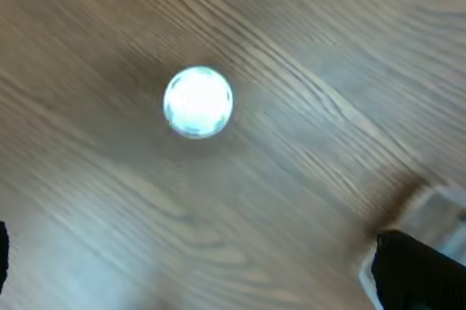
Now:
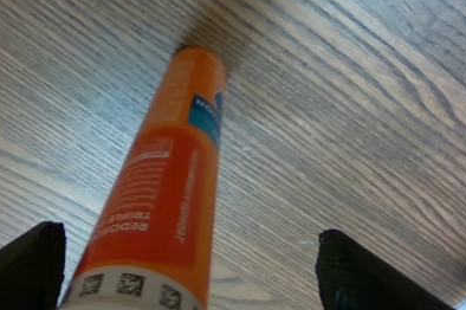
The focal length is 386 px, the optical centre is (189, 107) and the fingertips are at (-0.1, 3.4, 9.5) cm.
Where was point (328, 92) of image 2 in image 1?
[274, 100]
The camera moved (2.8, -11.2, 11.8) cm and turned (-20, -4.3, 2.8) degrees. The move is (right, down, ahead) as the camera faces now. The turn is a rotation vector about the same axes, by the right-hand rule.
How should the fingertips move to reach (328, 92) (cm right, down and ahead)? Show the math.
In image 1: (274, 100)
Lens distortion: small
Corrected for the turn = (274, 100) rotated by (20, 4.3, -2.8) degrees = (309, -49)
Shift in y = -49 - 92 = -141 px
Pixels from centre = -49 - 107 = -156 px
Depth = (focal length × move down - pixels from centre × move ahead) / shift = (386 × (-11.2) - (-156) × 11.8) / (-141) = (-4323.2 - (-1840.8)) / (-141) = -2482.4 / (-141) = 17.6 cm
Right of the camera = (x - centre x) × depth / focal length = (328 - 189) × 17.6 / 386 = 6.3 cm
Down from the camera = (y - centre y) × depth / focal length = (92 - 107) × 17.6 / 386 = -0.7 cm
From the fingertips = (right, down, depth) - fingertips = (6.3, -0.7, 17.6) - (-0.1, 3.4, 9.5) = (6.4, -4.1, 8.1) cm
Between the fingers? no
